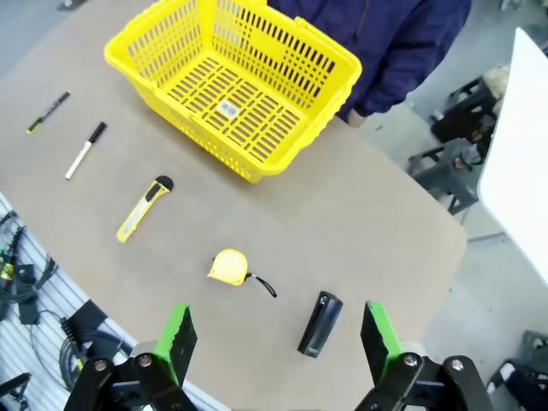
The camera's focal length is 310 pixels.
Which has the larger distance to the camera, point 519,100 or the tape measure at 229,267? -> point 519,100
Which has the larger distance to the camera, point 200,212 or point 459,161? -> point 459,161
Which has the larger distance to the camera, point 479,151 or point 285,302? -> point 479,151
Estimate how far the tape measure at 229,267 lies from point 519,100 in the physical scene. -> 1115 millimetres
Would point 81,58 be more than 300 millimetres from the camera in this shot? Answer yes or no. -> yes
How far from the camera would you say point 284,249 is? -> 560 millimetres
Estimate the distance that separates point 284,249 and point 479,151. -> 1608 millimetres
